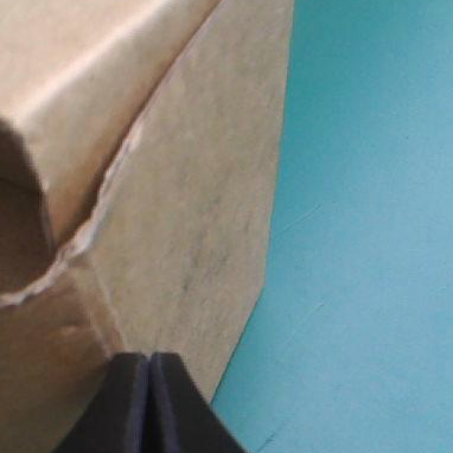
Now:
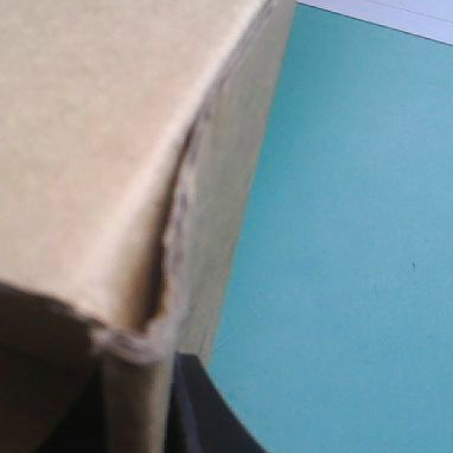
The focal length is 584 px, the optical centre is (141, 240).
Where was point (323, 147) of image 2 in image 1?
[408, 39]
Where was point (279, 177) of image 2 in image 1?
[356, 72]
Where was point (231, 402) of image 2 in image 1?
[283, 282]
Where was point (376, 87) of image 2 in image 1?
out of view
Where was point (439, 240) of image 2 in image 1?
out of view
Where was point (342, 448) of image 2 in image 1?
[380, 324]
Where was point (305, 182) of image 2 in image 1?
[383, 76]
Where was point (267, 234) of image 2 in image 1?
[336, 130]
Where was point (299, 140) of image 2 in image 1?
[383, 32]
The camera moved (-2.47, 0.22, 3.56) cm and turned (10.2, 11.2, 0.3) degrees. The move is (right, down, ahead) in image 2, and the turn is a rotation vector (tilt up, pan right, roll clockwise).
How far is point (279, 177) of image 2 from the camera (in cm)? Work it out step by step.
Match in image 1: (356, 72)
Lens distortion: small
Without the rotation = (356, 72) rotated by (-10.2, -11.2, -0.3) degrees = (228, 185)
Disparity in x = 228 - 279 = -51 px
Pixels from centre = 228 - 141 = 87 px
Depth = (focal length × move right - pixels from centre × move ahead) / disparity = (584 × (-2.47) - 87 × 3.56) / (-51) = (-1442.48 - 309.72) / (-51) = -1752.2 / (-51) = 34.4 cm
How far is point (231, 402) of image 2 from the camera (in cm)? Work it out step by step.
Match in image 1: (283, 282)
Lens distortion: small
Without the rotation = (283, 282) rotated by (-10.2, -11.2, -0.3) degrees = (169, 386)
Disparity in x = 169 - 231 = -62 px
Pixels from centre = 169 - 141 = 28 px
Depth = (focal length × move right - pixels from centre × move ahead) / disparity = (584 × (-2.47) - 28 × 3.56) / (-62) = (-1442.48 - 99.68) / (-62) = -1542.16 / (-62) = 24.9 cm
